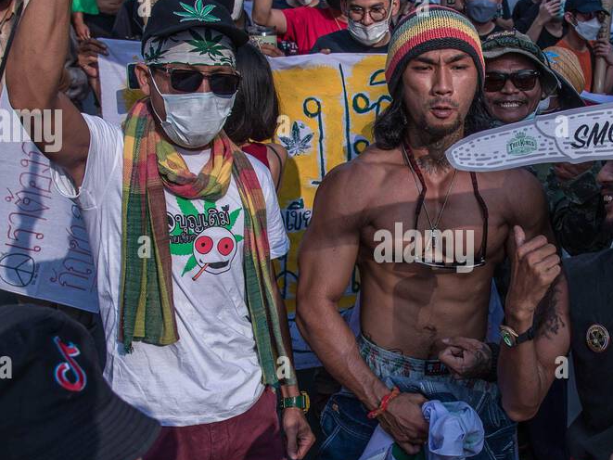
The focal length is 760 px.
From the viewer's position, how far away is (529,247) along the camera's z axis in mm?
2136

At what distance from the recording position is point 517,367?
7.55ft

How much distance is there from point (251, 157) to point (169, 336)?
852 mm

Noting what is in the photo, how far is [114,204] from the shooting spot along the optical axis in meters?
2.71

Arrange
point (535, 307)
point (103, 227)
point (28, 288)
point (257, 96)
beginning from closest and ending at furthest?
point (535, 307), point (103, 227), point (257, 96), point (28, 288)

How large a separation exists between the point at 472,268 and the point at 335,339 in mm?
603

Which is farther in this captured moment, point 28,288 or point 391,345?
point 28,288

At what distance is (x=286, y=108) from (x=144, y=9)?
1.75 m

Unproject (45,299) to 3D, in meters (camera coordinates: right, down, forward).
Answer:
(-1.27, 0.35, 4.00)

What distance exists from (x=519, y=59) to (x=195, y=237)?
1.75 metres

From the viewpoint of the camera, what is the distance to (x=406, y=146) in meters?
3.06

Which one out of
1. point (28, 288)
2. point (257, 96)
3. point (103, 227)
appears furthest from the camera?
point (28, 288)

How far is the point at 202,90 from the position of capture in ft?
9.10

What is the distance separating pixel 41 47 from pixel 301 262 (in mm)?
1202

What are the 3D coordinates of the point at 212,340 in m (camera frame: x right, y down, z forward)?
(-0.33, 0.40, 2.80)

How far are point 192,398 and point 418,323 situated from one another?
0.90 metres

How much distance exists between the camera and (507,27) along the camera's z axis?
8362 mm

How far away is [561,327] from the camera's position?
91.1 inches

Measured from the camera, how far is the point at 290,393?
2.99 meters

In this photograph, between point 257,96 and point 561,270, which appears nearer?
point 561,270

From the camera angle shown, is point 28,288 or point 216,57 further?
point 28,288

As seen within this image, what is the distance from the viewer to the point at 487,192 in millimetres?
2932

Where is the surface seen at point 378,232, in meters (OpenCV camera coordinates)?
(0.28, 0.01, 2.93)
